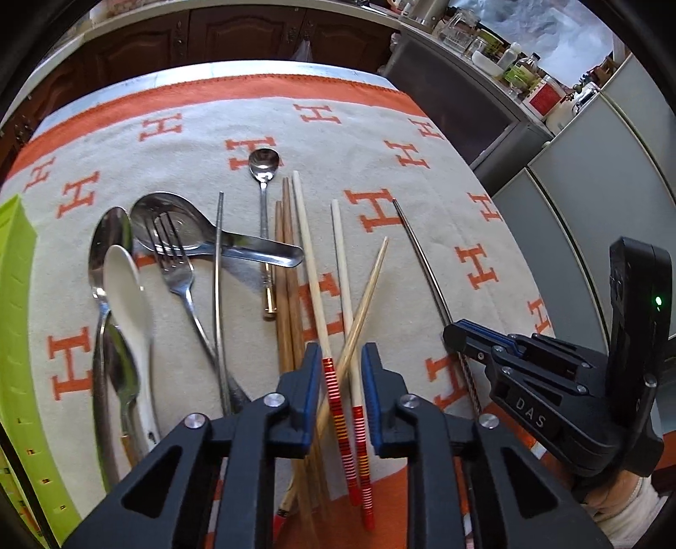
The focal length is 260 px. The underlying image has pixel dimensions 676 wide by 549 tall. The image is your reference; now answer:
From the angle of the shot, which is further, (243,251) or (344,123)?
(344,123)

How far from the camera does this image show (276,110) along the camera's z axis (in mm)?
233

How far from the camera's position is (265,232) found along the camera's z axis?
171 millimetres

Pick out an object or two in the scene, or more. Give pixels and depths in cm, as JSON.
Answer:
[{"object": "fork", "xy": [176, 271], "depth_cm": 14.2}, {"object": "white spoon", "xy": [125, 286], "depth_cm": 12.2}, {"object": "crossing bamboo chopstick", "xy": [368, 294], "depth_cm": 17.4}]

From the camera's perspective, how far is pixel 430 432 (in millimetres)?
62

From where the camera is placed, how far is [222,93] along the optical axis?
0.736 ft

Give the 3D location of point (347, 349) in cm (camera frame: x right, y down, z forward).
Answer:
(0.7, 3.7, 15.2)

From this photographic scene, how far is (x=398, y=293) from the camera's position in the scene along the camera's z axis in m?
0.19

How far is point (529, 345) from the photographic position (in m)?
0.14

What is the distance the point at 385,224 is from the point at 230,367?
0.525 feet

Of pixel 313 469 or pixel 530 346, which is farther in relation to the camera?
pixel 530 346

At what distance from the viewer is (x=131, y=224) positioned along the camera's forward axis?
0.12 metres

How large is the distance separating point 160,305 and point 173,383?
48mm

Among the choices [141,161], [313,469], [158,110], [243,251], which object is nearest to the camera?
[313,469]

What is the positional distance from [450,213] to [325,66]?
354mm

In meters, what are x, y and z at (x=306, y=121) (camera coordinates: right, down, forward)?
(-0.032, -0.178, 0.238)

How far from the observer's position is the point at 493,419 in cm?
6.4

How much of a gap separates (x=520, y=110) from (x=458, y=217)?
0.50m
